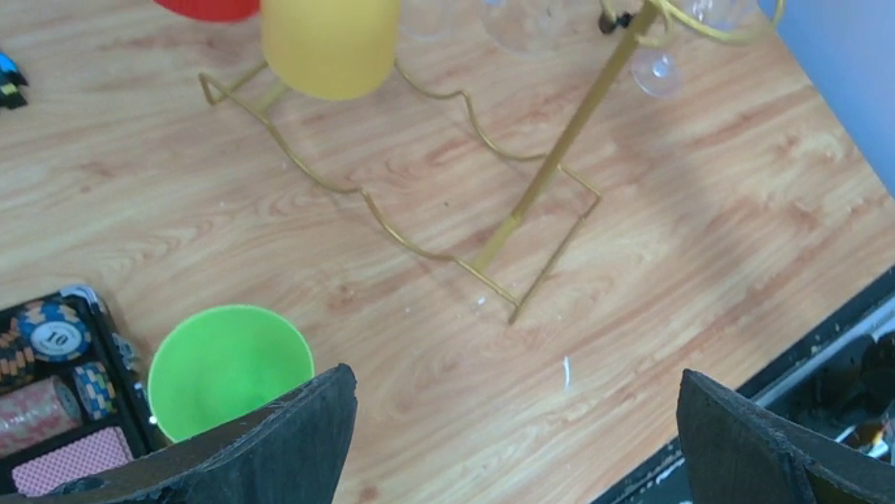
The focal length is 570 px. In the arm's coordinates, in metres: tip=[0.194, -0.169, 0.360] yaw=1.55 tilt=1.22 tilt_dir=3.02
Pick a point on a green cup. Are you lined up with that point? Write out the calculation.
Green cup: pixel (234, 355)
Going straight down, the gripper lands at: (396, 463)
Error right in the picture ~ -0.113 m
Error up in the picture ~ 0.054 m
Picture right, in the arm's axes = (cos(yaw), sin(yaw)) = (cos(1.55), sin(1.55)) = (0.021, 1.000)
Picture up, in the arm's axes = (-sin(yaw), cos(yaw)) = (-1.000, 0.021)
Move = error right * picture right + error up * picture up = -0.113 * (0.021, 1.000) + 0.054 * (-1.000, 0.021) = (-0.056, -0.112) m
Goal = tip + move = (0.194, -0.169) + (-0.056, -0.112) = (0.138, -0.281) m
Length of the move = sqrt((-0.056)**2 + (-0.112)**2) = 0.125 m
Lined up (within 0.02 m)? 0.125 >= 0.02, so no
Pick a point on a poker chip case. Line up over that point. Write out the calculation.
Poker chip case: pixel (46, 353)
Going straight down, the gripper lands at: (396, 463)
Error right in the picture ~ -0.255 m
Error up in the picture ~ 0.068 m
Picture right, in the arm's axes = (cos(yaw), sin(yaw)) = (cos(1.55), sin(1.55)) = (0.021, 1.000)
Picture up, in the arm's axes = (-sin(yaw), cos(yaw)) = (-1.000, 0.021)
Move = error right * picture right + error up * picture up = -0.255 * (0.021, 1.000) + 0.068 * (-1.000, 0.021) = (-0.073, -0.254) m
Goal = tip + move = (0.194, -0.169) + (-0.073, -0.254) = (0.121, -0.423) m
Length of the move = sqrt((-0.073)**2 + (-0.254)**2) = 0.264 m
Lined up already (within 0.02 m)? 0.264 >= 0.02, so no
